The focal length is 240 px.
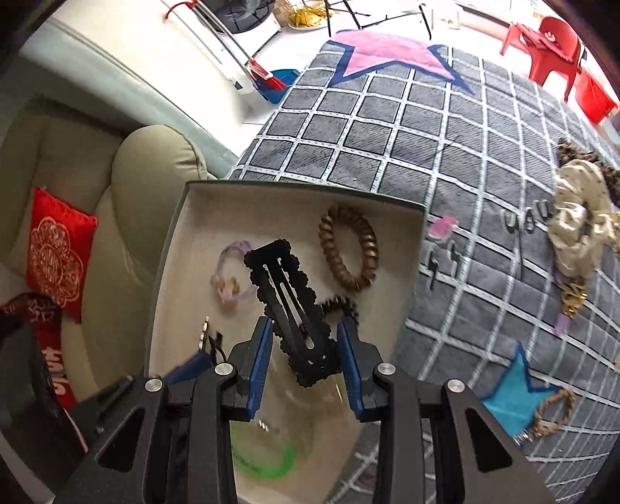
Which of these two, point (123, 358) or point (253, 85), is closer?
point (123, 358)

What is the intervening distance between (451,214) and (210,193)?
0.686 ft

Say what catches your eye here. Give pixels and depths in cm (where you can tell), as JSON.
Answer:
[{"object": "cream scrunchie", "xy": [577, 229]}, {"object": "black scalloped snap clip", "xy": [291, 299], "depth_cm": 13.4}, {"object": "braided bracelet", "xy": [554, 411]}, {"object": "box", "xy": [182, 271], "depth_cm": 22.1}, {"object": "red cushion", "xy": [58, 252]}, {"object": "brown spiral tie", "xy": [349, 248]}]

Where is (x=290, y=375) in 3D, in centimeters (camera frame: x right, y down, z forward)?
(-1.0, 8.7, 17.3)

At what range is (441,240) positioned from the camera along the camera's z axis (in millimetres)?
154

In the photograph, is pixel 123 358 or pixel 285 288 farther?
pixel 123 358

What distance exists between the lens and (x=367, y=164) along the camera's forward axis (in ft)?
0.595

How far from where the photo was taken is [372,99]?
18.9cm

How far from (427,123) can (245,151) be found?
0.186m

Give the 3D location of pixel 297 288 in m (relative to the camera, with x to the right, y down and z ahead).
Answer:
(-0.003, 0.013, 0.128)

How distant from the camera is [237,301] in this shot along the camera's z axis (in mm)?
197

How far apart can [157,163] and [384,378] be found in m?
0.480

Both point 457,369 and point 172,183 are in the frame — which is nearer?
point 457,369

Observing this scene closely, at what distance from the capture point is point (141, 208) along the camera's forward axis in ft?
1.220

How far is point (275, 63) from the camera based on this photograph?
1018mm

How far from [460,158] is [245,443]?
0.322 meters

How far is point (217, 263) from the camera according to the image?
210 millimetres

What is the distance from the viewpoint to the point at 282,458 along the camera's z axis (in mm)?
162
